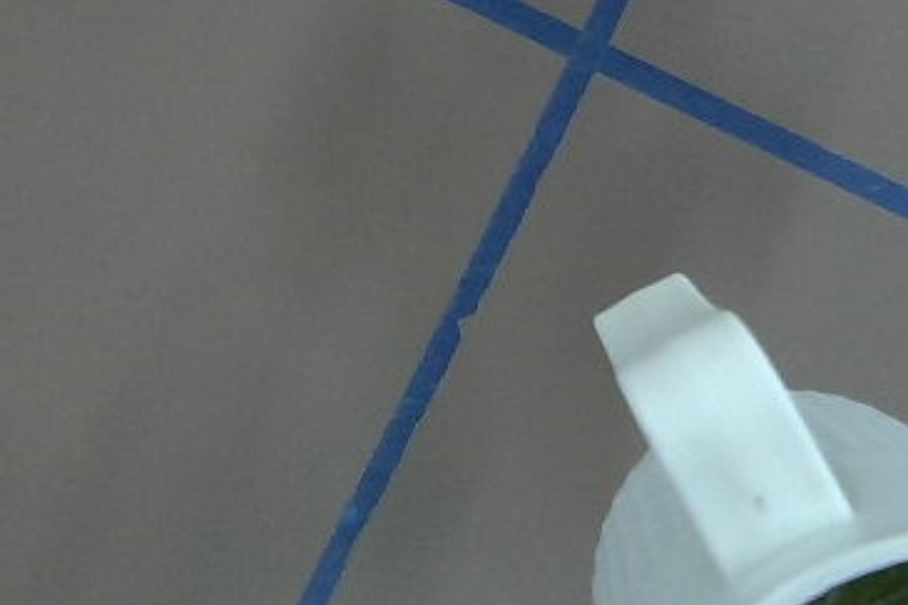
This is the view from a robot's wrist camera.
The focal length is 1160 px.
**Sweeping a ruler's edge bottom-to-top across the picture, which object does it meet first, the cup at <769, 494> or the handle at <705, 392>?**
The cup

**Which way should the cup at <769, 494> be pushed to move it toward the middle of the photo, left or right?**
Left

